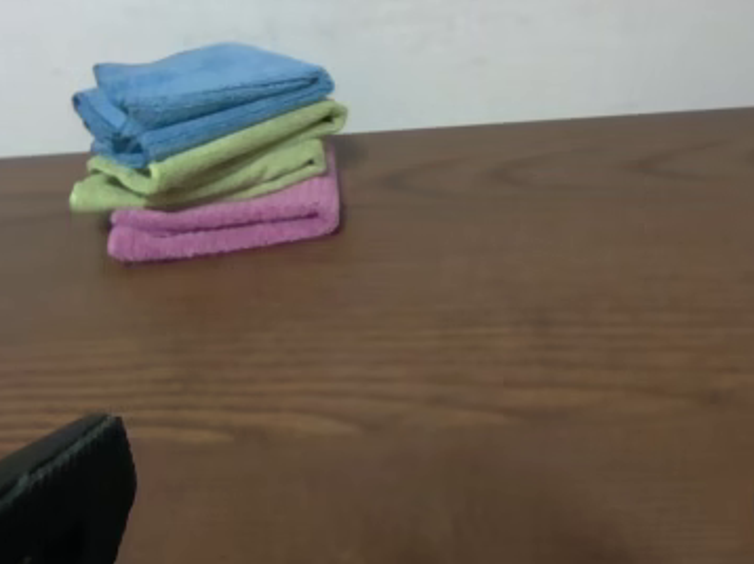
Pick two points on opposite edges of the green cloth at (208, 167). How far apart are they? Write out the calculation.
Actual size ≈ 17.9 cm
Opposite edges: (69, 201), (321, 141)
Apparent size = √((321 - 69)² + (201 - 141)²) = 259 px
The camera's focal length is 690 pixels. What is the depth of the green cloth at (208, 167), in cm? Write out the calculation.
Distance from the camera = focal length · actual size / apparent size = 690 · 17.9 / 259 = 47.7 cm
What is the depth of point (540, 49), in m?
0.632
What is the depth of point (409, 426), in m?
0.324
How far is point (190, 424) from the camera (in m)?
0.333
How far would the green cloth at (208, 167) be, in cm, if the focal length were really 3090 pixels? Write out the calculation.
Distance from the camera = focal length · actual size / apparent size = 3090 · 17.9 / 259 = 213.6 cm
